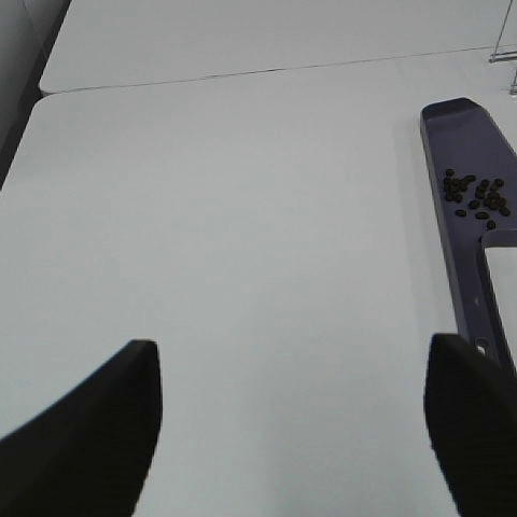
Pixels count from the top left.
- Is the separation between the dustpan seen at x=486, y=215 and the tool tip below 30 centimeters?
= Nope
